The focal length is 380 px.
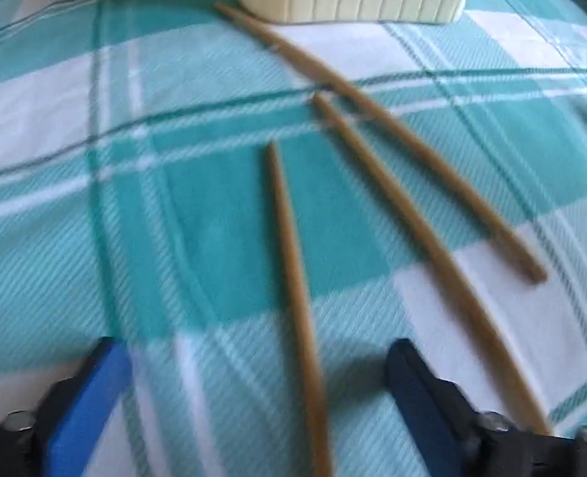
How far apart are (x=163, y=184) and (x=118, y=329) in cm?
5.9

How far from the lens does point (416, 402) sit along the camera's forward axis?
0.296ft

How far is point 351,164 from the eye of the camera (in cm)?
15.6

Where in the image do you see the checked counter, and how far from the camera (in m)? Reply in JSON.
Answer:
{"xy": [7, 202], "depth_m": 0.133}

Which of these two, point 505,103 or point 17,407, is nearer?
point 17,407

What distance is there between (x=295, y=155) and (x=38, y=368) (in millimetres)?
128

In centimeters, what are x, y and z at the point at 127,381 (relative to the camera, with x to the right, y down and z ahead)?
(-5.1, 4.5, 10.6)

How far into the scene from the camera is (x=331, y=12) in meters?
0.201

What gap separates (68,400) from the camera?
0.237 ft

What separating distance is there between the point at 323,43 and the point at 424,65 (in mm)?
59

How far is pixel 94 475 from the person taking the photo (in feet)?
0.301

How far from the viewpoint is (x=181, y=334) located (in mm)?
118

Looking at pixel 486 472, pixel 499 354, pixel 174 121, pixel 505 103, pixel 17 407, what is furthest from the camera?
pixel 505 103

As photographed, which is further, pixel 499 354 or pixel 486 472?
pixel 499 354

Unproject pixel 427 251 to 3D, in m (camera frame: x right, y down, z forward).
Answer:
(0.051, 0.005, 0.140)

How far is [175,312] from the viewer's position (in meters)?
0.121

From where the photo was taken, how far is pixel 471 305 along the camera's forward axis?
130 mm

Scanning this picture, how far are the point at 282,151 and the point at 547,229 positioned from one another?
128mm
